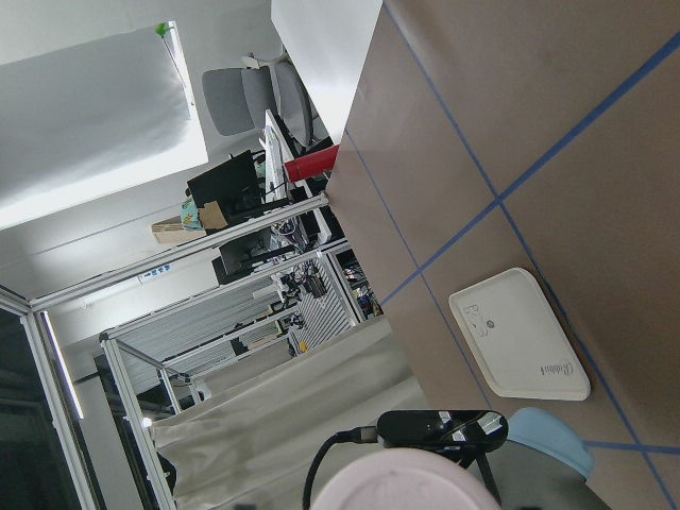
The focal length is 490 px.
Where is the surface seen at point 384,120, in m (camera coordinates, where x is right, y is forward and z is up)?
(0.088, 1.014, 0.274)

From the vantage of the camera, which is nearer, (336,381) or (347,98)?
(347,98)

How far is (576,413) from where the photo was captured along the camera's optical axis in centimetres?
78.1

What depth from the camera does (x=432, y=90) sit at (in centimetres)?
80.6

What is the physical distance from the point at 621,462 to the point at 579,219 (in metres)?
0.388

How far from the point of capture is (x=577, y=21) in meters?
0.515

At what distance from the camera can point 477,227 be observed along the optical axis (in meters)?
0.843

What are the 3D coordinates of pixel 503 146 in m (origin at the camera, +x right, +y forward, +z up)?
(0.231, 0.700, 0.153)

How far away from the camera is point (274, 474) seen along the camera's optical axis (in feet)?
6.071

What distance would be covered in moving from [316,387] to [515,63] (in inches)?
62.39

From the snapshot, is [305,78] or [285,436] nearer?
[305,78]

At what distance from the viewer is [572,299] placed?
0.688 meters

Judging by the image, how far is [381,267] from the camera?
1361mm

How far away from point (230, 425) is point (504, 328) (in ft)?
4.375

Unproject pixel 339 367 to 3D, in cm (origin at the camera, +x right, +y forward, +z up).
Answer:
(-0.8, 199.4, -46.2)

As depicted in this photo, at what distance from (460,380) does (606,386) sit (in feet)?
1.613

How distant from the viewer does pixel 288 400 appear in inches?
76.27

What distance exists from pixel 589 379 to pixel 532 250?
0.206 meters

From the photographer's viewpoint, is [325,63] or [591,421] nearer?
[591,421]

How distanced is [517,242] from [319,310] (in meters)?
1.927

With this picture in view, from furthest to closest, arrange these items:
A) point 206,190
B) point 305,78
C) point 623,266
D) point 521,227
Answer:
point 206,190 → point 305,78 → point 521,227 → point 623,266

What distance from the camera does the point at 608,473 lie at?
764mm

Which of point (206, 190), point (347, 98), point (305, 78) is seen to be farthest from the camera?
point (206, 190)
